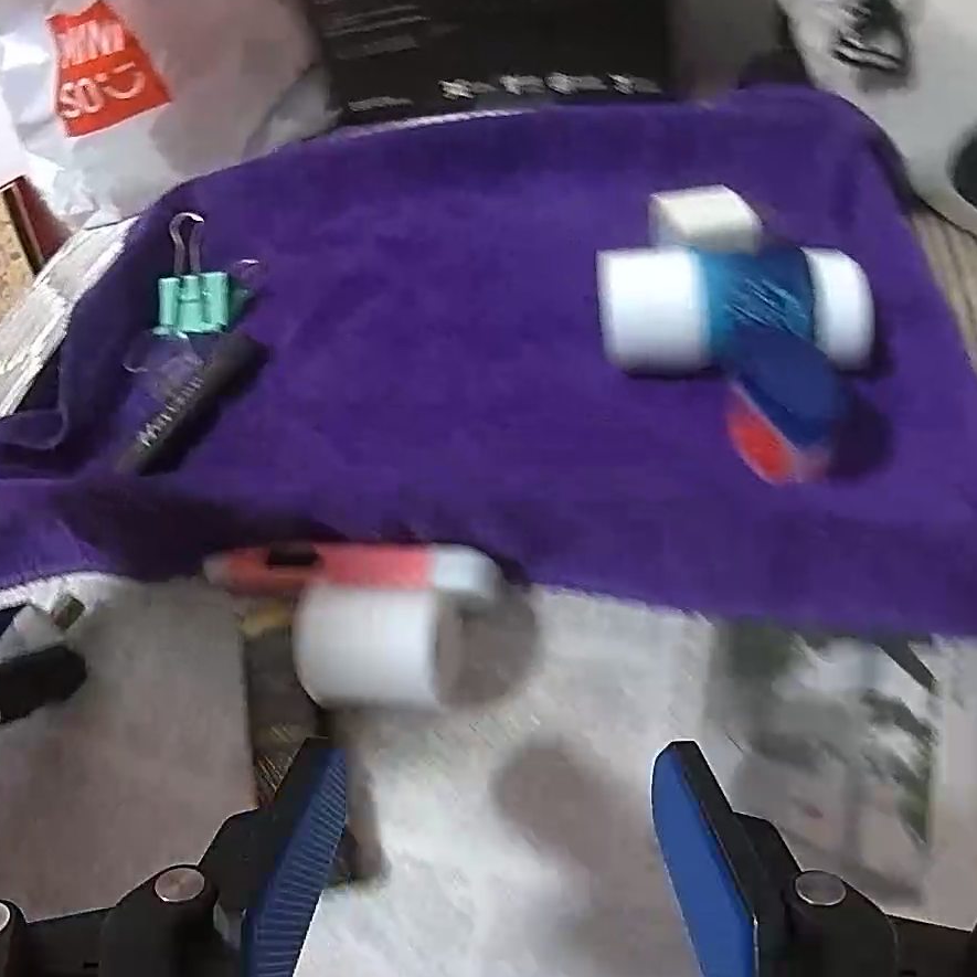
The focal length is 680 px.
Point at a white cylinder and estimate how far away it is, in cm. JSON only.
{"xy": [361, 645], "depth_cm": 14.7}
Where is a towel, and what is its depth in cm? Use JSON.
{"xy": [441, 390], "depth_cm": 21.2}
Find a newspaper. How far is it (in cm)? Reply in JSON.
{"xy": [962, 778], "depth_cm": 12.8}
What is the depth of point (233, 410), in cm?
22.9
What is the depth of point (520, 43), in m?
0.287
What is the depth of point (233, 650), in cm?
18.5
